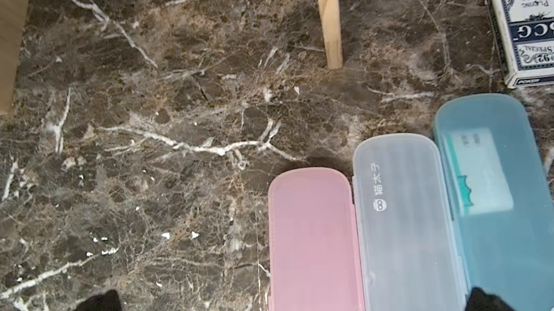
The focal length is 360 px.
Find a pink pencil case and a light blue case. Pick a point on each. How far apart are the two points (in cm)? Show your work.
Pink pencil case: pixel (316, 302), depth ≈ 29.7 cm
Light blue case: pixel (510, 240), depth ≈ 28.0 cm
Gap across the image ≈ 16.1 cm
Depth gap = 29.7 - 28.0 = 1.7 cm
Straight-line distance = √(gap across the image² + depth gap²) = √(16.1² + 1.7²) = 16.2 cm
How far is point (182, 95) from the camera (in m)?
0.385
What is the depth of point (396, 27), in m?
0.365
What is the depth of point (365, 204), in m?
0.308
